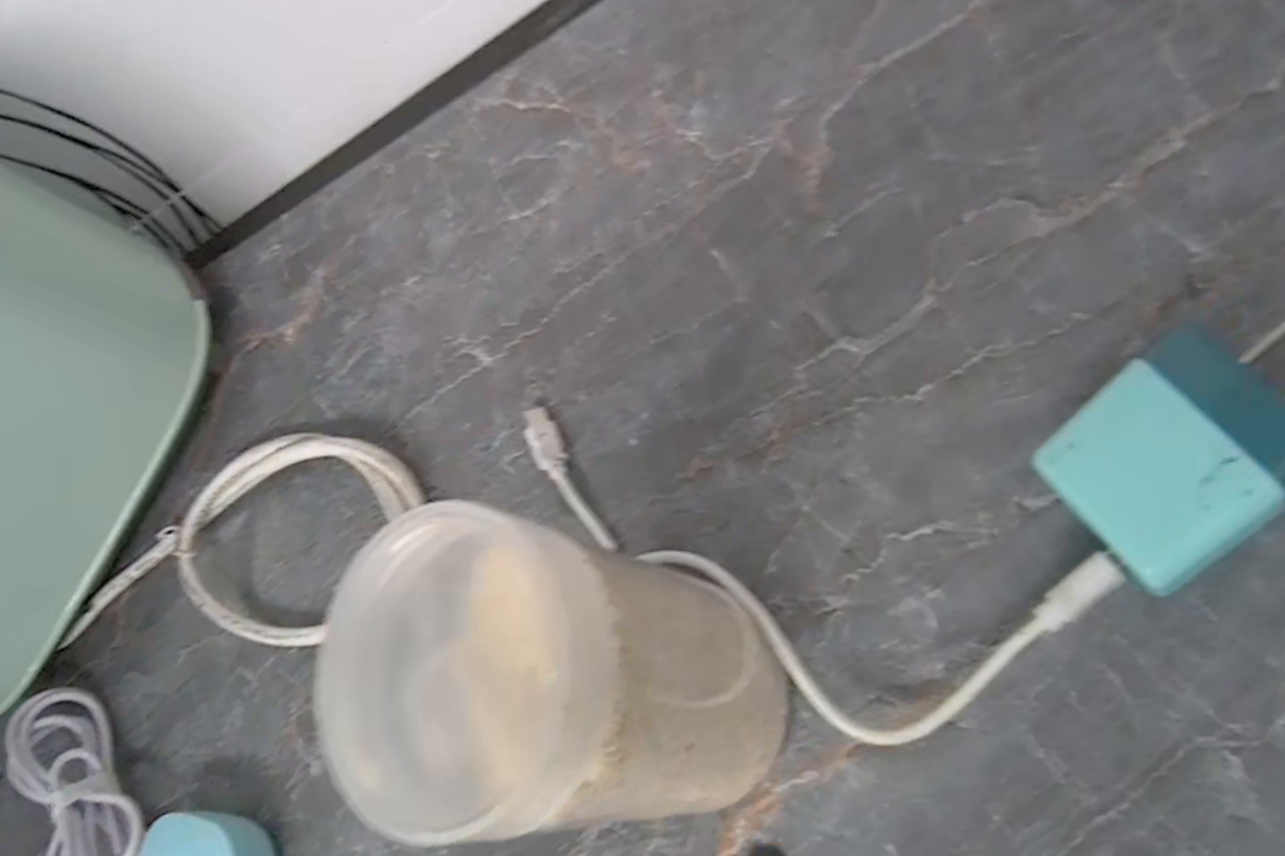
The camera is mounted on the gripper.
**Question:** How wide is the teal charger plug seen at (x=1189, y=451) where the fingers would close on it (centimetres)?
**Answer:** 6 cm

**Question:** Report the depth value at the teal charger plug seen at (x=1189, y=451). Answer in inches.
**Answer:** 9 in

